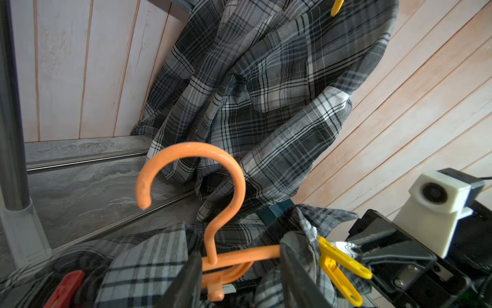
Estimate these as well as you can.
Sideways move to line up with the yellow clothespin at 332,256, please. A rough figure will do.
7 cm right, approximately.
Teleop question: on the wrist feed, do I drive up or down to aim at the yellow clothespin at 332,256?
Head down to aim at the yellow clothespin at 332,256.
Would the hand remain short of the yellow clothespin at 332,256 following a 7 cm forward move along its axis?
No
